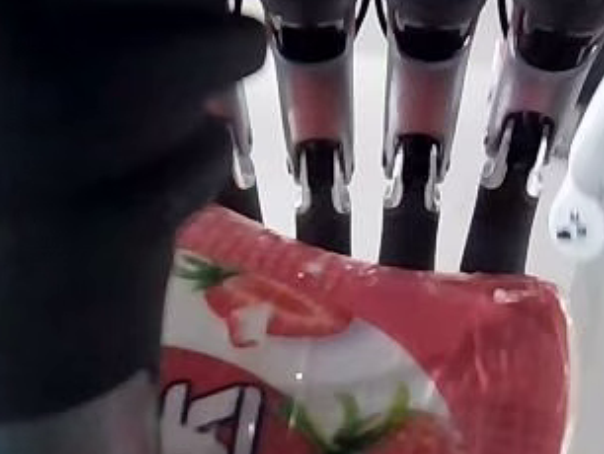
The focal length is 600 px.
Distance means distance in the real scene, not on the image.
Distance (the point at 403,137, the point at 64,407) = 11.2 centimetres
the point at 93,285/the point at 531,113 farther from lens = The point at 531,113
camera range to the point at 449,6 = 11.6 centimetres
